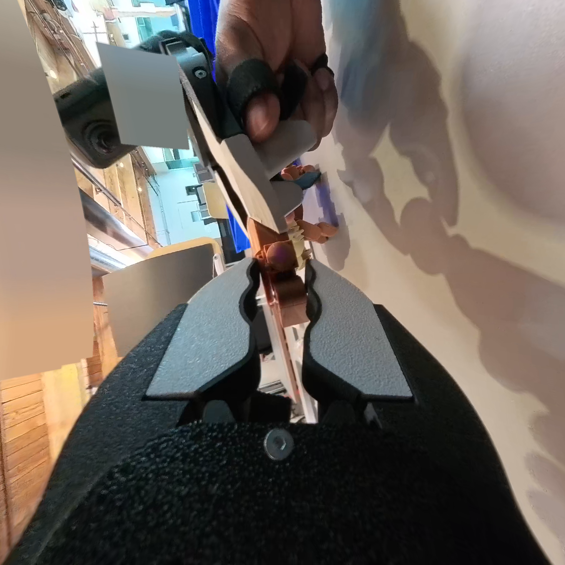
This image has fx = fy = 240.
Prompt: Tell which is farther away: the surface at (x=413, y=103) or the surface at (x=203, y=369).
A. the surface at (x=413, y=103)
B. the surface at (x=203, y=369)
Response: A

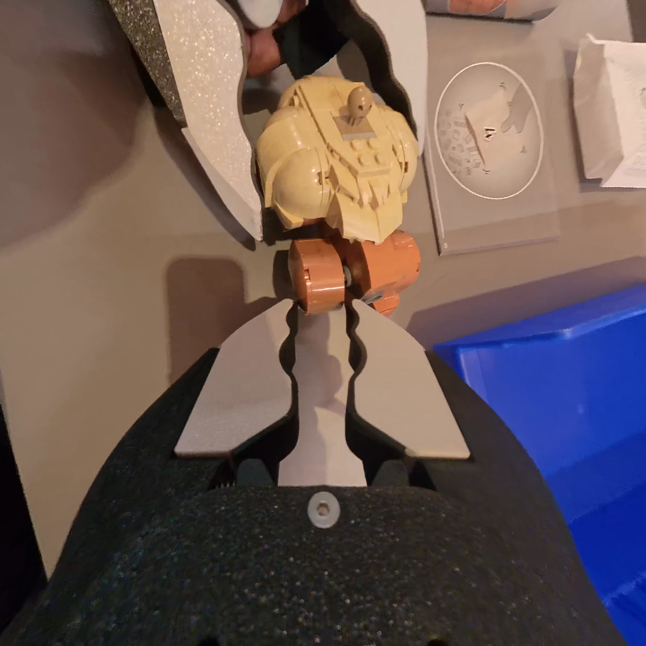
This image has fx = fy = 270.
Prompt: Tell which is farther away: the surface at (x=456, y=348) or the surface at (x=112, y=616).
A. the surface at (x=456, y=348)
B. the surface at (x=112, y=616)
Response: A

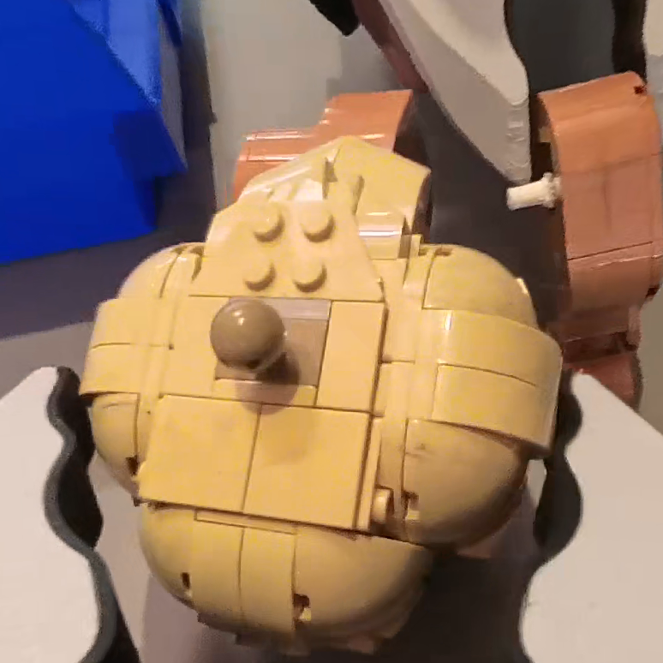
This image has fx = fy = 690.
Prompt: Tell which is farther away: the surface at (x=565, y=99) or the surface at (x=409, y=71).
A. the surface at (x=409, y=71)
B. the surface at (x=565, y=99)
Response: A

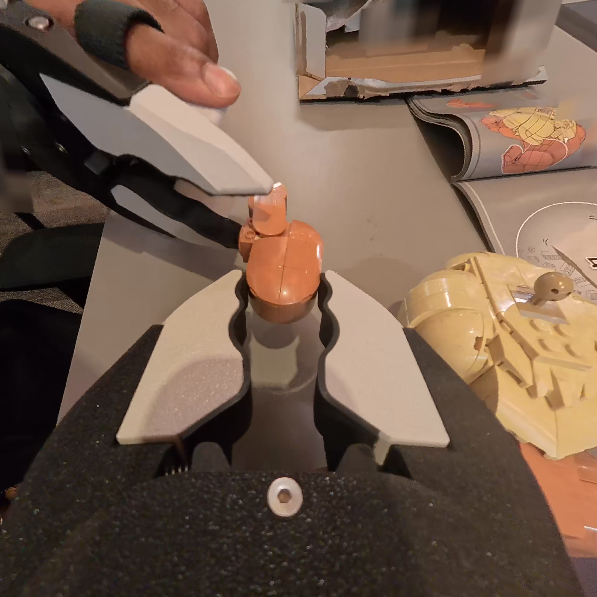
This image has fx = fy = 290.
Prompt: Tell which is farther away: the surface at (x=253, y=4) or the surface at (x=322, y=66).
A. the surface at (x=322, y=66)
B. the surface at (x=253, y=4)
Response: B

